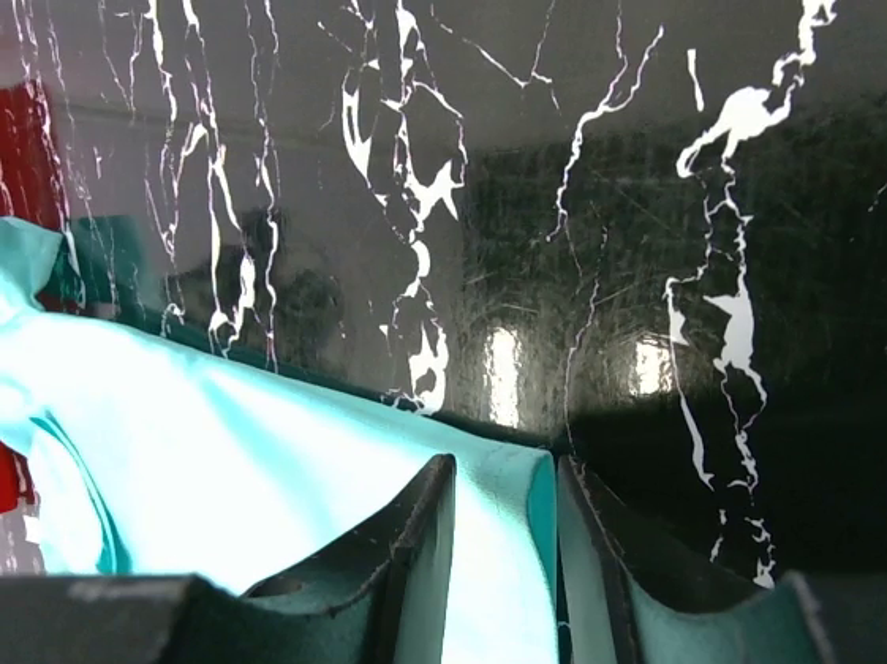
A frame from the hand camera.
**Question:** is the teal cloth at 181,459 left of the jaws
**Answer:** Yes

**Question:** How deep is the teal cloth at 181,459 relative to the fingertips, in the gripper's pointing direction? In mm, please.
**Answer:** Roughly 83 millimetres

